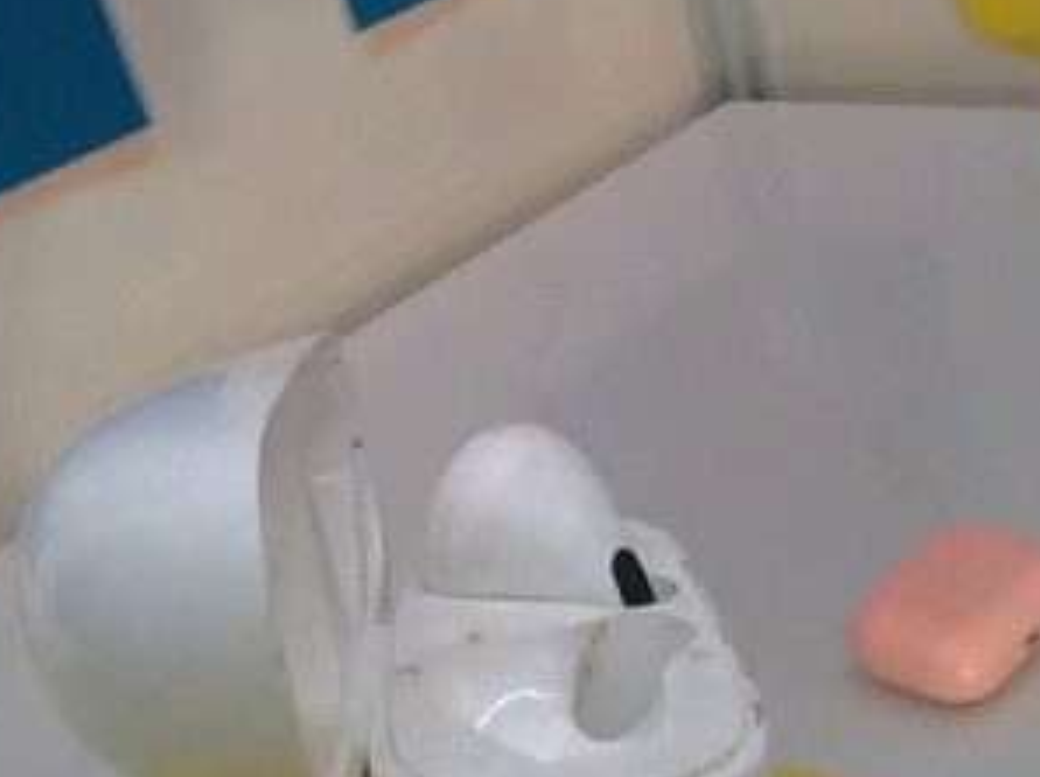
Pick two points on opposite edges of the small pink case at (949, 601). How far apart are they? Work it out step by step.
Physical size ≈ 4.4 cm
Edges: (906, 558), (1020, 671)
Size in pixels = √((1020 − 906)² + (671 − 558)²) = 161 px
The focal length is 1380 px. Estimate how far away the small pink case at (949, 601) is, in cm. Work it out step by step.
Distance = focal length × physical size / size in pixels = 1380 × 4.4 / 161 = 37.7 cm
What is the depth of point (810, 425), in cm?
50.3
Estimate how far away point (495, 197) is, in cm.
79.4
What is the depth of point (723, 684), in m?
0.07
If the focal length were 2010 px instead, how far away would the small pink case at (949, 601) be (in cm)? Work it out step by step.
Distance = focal length × physical size / size in pixels = 2010 × 4.4 / 161 = 54.9 cm
